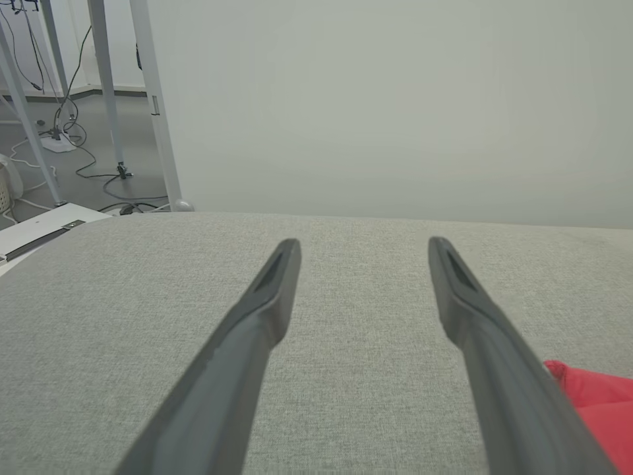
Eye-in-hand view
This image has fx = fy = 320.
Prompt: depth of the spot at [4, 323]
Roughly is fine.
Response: Approximately 270 millimeters.

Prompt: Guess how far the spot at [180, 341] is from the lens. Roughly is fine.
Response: Approximately 247 millimeters.

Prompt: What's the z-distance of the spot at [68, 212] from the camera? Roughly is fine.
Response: Approximately 780 millimeters.

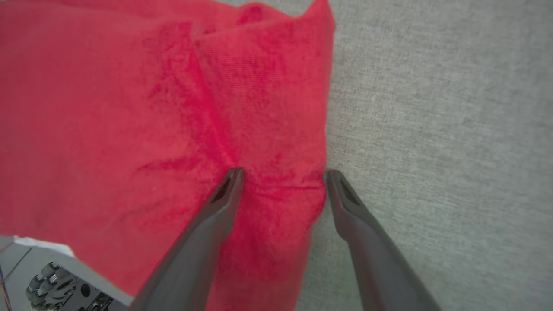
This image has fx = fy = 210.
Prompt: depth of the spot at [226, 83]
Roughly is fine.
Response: Approximately 99 millimeters.

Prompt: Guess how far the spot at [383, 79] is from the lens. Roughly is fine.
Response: Approximately 95 millimeters.

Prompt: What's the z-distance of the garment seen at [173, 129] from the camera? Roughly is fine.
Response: Approximately 116 millimeters.

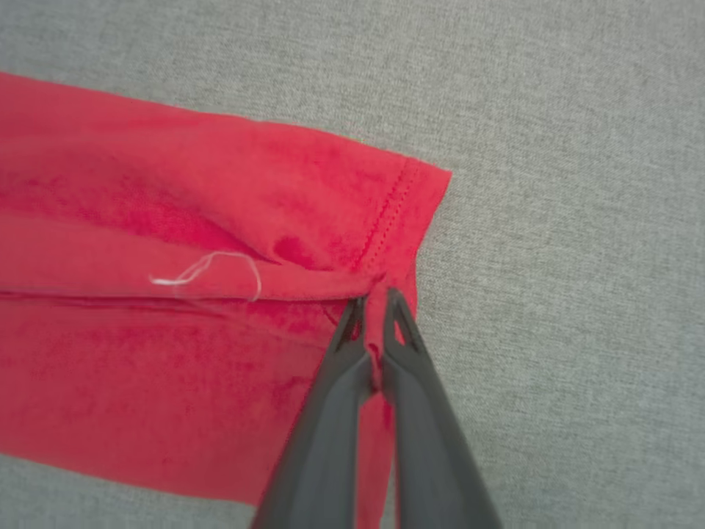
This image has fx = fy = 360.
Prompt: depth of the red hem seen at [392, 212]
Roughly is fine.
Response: Approximately 128 millimeters.

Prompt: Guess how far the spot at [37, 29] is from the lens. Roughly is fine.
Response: Approximately 144 millimeters.

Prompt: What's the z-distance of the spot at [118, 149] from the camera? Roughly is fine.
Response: Approximately 122 millimeters.

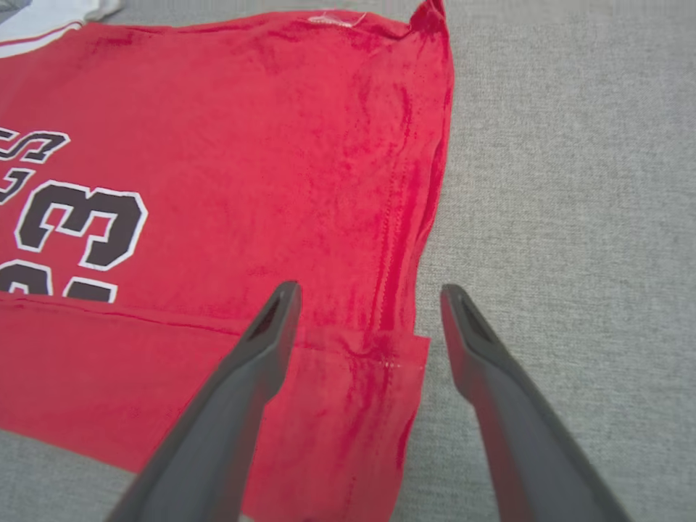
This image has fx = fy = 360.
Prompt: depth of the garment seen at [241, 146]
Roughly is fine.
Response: Approximately 188 millimeters.

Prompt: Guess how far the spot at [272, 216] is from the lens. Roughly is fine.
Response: Approximately 170 millimeters.

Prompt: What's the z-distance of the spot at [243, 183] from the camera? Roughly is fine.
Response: Approximately 180 millimeters.

